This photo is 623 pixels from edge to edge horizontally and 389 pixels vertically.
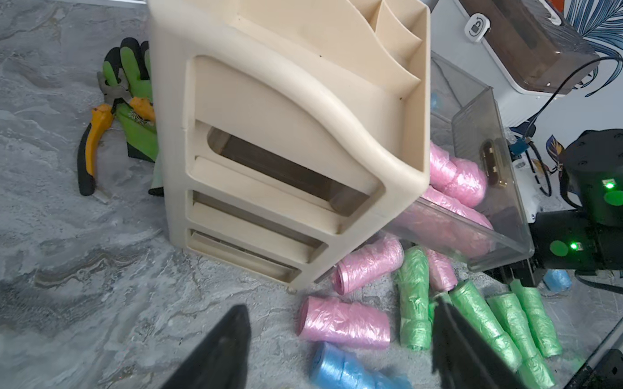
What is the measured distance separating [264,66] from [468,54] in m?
0.65

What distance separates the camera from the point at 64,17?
428 millimetres

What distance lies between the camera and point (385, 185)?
0.547 ft

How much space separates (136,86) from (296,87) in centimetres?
36.2

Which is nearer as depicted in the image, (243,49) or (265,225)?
(243,49)

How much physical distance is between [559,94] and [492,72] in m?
0.16

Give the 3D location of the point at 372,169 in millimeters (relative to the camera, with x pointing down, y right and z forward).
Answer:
(-13, 33, 158)

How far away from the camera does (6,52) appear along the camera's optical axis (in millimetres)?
385

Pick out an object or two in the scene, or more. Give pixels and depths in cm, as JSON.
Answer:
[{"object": "green work glove", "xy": [134, 120], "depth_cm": 38.8}]

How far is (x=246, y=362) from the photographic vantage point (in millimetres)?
105

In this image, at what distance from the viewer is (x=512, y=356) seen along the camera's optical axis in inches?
15.53

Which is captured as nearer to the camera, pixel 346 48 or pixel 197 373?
pixel 197 373

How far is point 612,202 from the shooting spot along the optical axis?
238mm

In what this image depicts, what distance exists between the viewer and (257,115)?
15.9 cm

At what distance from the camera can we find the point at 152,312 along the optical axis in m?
0.33

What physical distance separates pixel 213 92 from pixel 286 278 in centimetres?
24.1

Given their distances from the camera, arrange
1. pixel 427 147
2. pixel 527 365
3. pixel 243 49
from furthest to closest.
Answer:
pixel 527 365
pixel 427 147
pixel 243 49

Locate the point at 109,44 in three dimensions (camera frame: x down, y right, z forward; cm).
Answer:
(-20.1, -28.2, 43.4)
